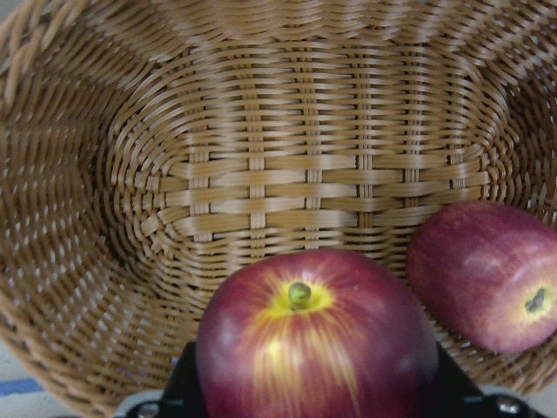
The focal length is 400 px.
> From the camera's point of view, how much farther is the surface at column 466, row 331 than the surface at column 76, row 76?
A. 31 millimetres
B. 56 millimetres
A
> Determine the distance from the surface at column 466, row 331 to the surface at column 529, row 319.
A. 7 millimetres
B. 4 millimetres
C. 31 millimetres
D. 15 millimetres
C
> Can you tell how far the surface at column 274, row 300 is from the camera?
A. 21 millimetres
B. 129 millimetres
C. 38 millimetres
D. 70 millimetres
B
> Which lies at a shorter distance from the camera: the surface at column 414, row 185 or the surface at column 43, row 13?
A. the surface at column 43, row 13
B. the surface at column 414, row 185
A
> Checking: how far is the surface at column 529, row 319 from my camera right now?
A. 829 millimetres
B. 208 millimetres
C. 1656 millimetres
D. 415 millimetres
B
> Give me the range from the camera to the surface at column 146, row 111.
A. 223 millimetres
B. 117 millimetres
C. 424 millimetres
A
